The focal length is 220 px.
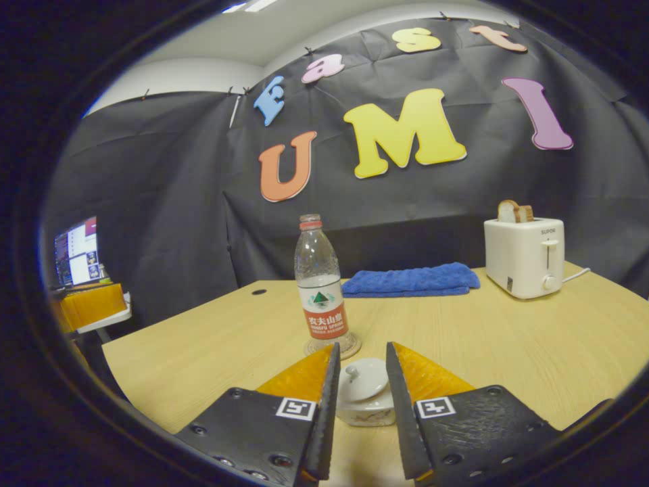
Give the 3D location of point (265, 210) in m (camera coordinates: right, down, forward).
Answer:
(-0.268, -0.174, 0.976)

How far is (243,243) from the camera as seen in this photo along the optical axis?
1.08 m

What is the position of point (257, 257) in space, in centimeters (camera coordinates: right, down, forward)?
(-32.9, 7.0, 106.3)

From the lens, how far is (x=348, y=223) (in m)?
0.77

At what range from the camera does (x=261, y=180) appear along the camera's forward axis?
980mm

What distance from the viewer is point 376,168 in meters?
0.69

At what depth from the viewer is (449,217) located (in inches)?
22.70

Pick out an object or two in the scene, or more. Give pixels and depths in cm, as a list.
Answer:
- white toaster (524, 256): 28.5 cm

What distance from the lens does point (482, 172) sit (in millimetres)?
489

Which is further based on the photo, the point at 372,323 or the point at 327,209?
the point at 327,209

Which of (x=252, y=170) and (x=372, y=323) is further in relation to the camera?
(x=252, y=170)

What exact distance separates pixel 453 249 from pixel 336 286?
19.03 inches

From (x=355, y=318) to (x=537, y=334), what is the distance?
0.34 m

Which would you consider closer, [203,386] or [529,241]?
[203,386]

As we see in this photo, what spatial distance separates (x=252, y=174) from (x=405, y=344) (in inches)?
39.98

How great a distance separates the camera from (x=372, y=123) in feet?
2.19

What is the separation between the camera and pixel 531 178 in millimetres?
400

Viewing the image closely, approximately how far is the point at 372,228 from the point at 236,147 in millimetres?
879
